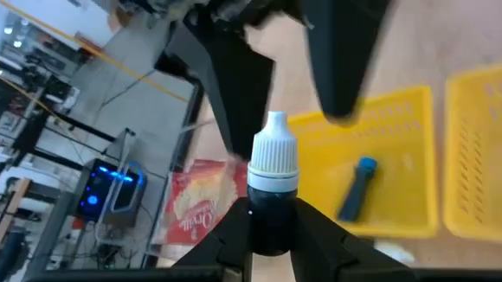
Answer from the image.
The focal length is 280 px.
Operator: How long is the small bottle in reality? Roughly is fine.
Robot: 2 in
